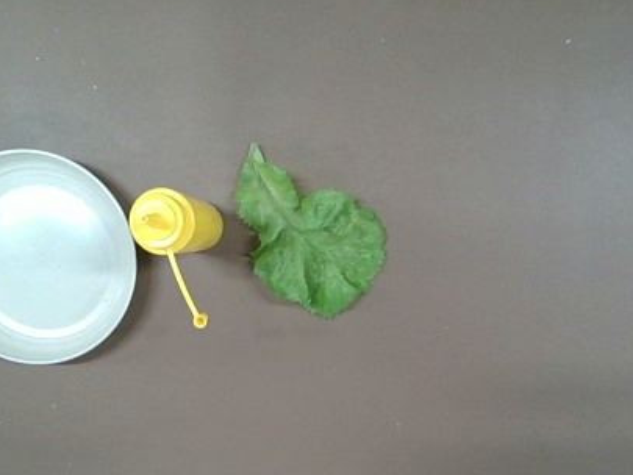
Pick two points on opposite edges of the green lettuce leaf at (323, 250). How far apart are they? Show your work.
Actual size ≈ 14.3 cm
Endpoints: (238, 205), (373, 277)
Apparent size = √((373 − 238)² + (277 − 205)²) = 153 px
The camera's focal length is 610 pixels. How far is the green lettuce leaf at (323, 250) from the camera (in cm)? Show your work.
Depth = focal length × actual size ÷ apparent size = 610 × 14.3 ÷ 153 = 57.0 cm
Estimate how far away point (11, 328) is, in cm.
58.4
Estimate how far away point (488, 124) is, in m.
0.554
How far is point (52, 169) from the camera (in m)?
0.552
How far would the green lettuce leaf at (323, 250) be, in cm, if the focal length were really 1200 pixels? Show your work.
Depth = focal length × actual size ÷ apparent size = 1200 × 14.3 ÷ 153 = 112.2 cm
